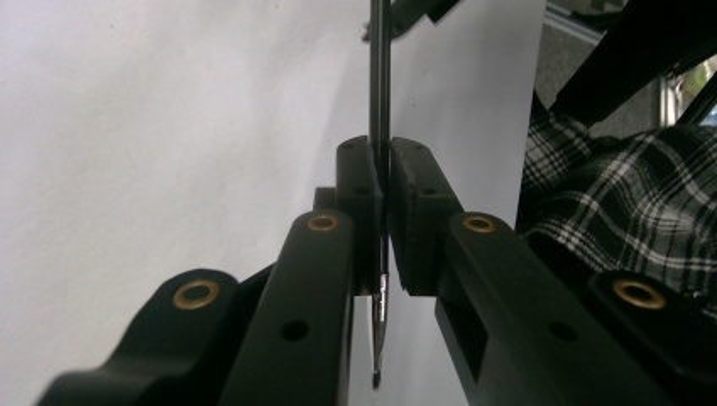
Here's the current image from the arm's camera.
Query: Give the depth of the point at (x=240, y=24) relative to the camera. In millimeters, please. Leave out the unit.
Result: 188
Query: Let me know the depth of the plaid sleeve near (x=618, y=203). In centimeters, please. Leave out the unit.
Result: 21.4
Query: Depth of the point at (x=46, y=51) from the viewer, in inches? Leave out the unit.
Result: 6.5
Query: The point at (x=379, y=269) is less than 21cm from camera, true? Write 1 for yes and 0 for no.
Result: 1
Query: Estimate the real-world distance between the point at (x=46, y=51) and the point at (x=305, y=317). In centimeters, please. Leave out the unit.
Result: 19.2
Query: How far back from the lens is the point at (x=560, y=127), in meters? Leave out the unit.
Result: 0.284
